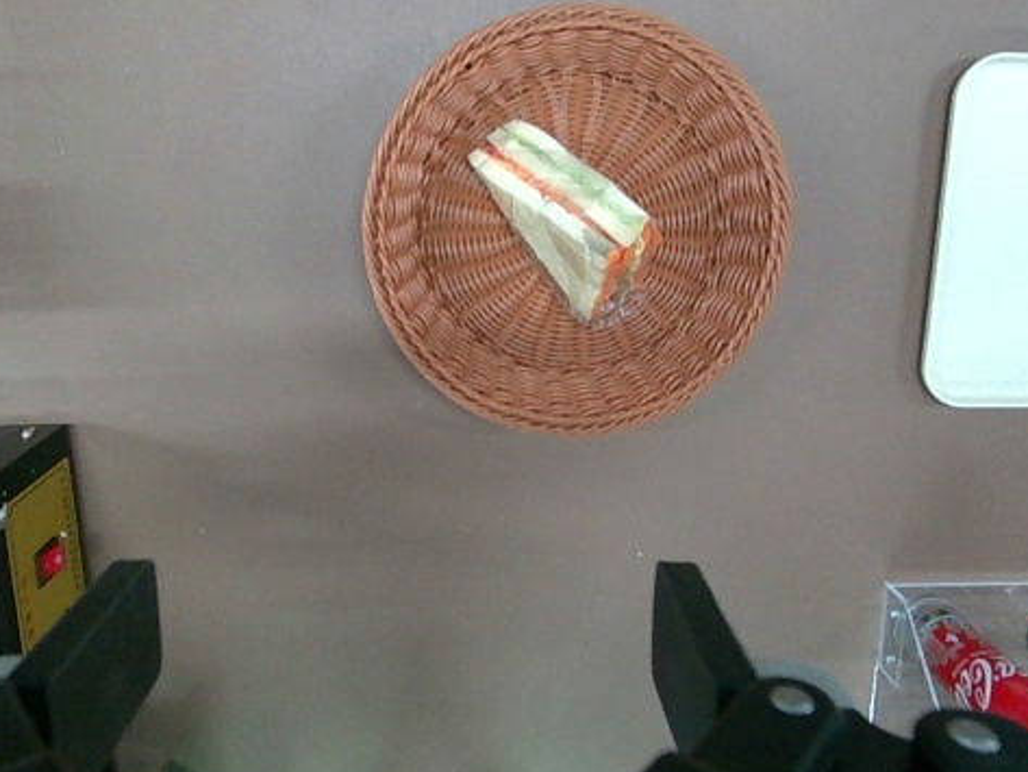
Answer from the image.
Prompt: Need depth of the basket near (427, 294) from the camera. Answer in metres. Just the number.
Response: 0.614

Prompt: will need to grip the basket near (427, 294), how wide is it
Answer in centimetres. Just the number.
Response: 29.0

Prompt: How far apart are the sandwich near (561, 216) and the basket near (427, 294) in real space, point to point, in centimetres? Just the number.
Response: 13.4

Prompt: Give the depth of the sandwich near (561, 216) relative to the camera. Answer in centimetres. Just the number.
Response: 52.6

